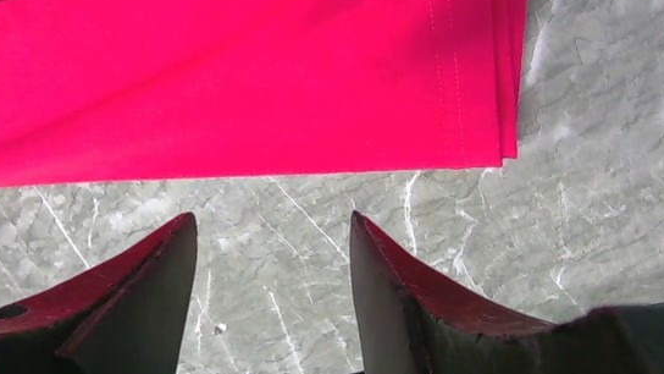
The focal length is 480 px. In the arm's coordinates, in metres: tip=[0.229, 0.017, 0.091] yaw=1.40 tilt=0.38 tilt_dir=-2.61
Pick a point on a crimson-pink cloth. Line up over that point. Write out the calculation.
Crimson-pink cloth: pixel (92, 26)
Going straight down, the gripper lands at: (321, 112)
Error right in the picture ~ -0.106 m
Error up in the picture ~ 0.031 m
Picture right, in the arm's axes = (cos(yaw), sin(yaw)) = (cos(1.40), sin(1.40)) = (0.170, 0.985)
Picture up, in the arm's axes = (-sin(yaw), cos(yaw)) = (-0.985, 0.170)
Move = error right * picture right + error up * picture up = -0.106 * (0.170, 0.985) + 0.031 * (-0.985, 0.170) = (-0.049, -0.099) m
Goal = tip + move = (0.229, 0.017) + (-0.049, -0.099) = (0.180, -0.082) m
Length of the move = sqrt((-0.049)**2 + (-0.099)**2) = 0.110 m
Lined up already (within 0.02 m)? 0.110 >= 0.02, so no
